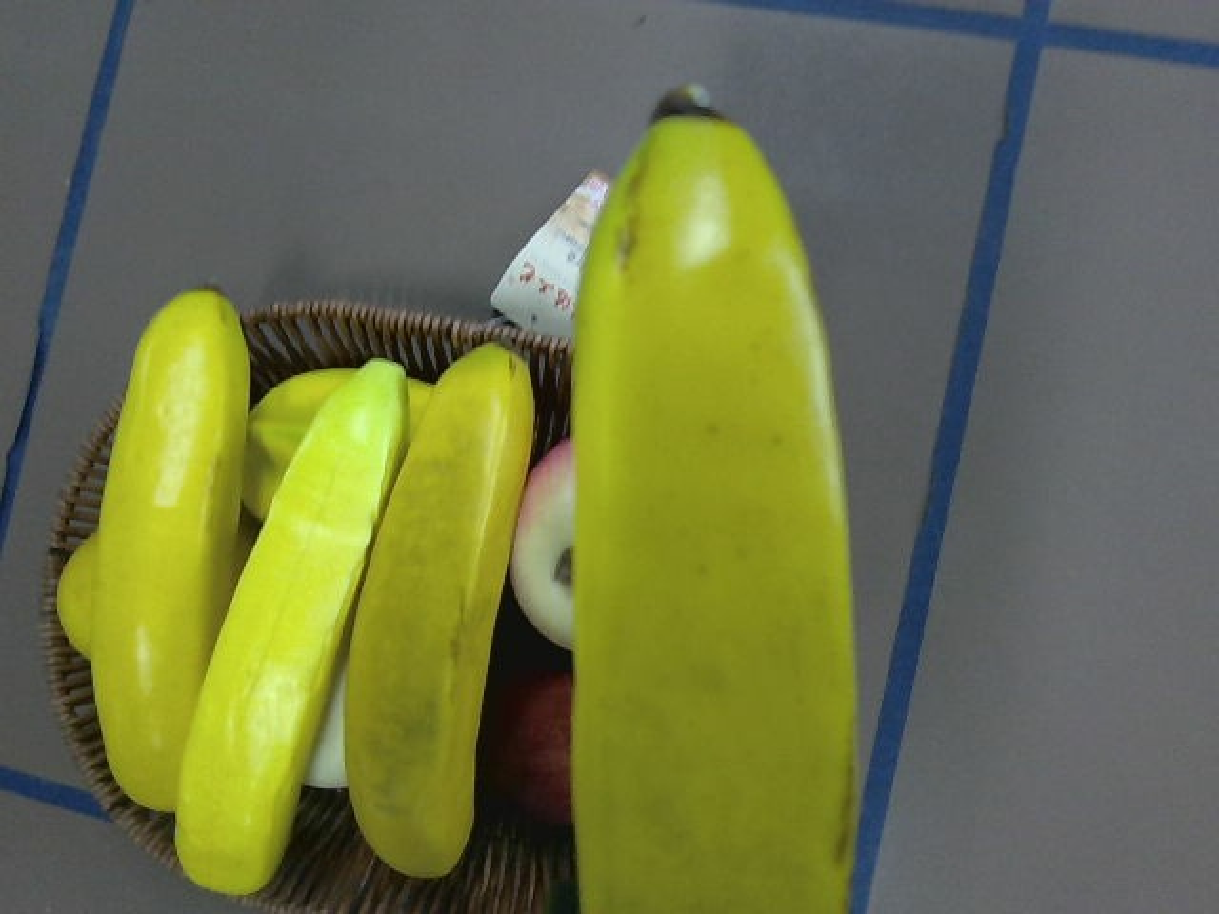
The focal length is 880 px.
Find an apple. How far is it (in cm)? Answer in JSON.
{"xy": [539, 570], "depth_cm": 28.7}
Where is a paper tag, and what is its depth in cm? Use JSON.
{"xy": [536, 294], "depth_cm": 36.6}
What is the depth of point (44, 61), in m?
0.416
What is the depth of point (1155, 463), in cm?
34.0
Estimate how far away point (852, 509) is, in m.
0.355
